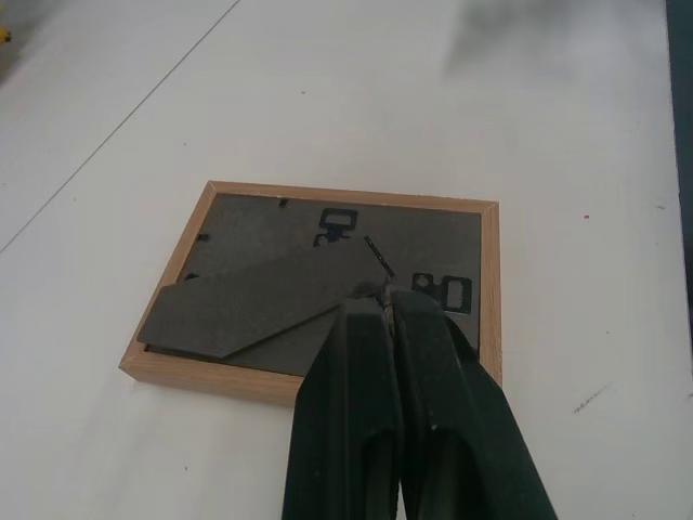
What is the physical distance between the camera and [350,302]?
0.082 metres

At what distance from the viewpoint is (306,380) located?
0.073 meters

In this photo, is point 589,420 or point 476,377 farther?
point 589,420

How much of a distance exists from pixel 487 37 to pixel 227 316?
31.3 centimetres

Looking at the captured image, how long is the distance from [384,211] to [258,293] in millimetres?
73

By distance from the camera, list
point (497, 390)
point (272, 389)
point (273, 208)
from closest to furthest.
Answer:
1. point (497, 390)
2. point (272, 389)
3. point (273, 208)

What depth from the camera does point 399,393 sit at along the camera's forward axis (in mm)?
63

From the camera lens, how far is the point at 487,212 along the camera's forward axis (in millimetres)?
201

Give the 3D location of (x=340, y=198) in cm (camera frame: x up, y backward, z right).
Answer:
(3.2, -21.7, -0.4)

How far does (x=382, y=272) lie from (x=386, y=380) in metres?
0.118

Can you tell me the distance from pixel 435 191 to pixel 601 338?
12.0 cm

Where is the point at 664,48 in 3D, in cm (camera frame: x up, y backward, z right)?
(16.3, -31.7, 23.9)

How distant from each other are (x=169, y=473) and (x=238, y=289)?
85 mm

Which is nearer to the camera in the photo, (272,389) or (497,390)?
(497,390)

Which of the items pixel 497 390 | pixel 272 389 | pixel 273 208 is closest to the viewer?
pixel 497 390

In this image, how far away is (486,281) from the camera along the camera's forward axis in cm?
17.8

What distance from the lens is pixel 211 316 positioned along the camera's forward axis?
0.574ft

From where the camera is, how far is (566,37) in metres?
0.333

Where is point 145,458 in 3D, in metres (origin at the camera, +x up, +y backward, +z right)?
(-0.087, -0.186, -0.090)

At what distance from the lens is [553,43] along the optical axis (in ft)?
1.086

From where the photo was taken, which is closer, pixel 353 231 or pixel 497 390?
pixel 497 390

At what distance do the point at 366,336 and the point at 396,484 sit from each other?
2.3 cm

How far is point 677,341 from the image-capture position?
194 millimetres
